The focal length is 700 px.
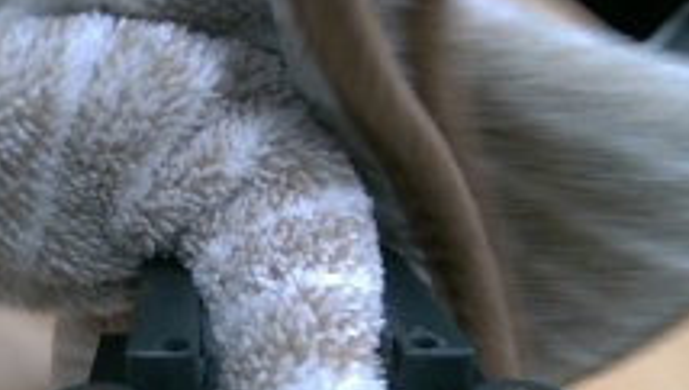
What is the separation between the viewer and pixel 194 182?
8.0cm

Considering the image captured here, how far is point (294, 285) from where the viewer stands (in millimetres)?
77

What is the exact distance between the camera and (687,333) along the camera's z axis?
0.979ft

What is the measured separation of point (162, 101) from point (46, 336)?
0.098 metres

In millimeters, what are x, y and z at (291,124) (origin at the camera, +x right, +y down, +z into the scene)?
(-7, -8, 84)

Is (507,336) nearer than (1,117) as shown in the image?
No

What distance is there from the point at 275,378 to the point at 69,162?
3.4 centimetres

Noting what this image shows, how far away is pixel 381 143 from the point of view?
0.277ft

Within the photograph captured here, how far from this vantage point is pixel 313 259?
3.08 inches

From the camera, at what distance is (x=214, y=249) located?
0.265 feet

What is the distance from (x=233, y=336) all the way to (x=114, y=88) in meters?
0.031

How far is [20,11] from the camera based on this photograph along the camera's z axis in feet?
0.256

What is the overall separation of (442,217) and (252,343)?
2.9cm

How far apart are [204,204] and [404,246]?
2.8 cm

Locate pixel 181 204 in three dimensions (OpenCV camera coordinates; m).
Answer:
(-0.019, 0.001, 0.081)

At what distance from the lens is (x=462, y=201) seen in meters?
0.089

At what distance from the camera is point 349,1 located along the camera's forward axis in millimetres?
77

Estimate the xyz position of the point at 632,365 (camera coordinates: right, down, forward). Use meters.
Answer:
(0.099, 0.061, 0.265)

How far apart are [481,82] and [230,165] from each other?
0.032m
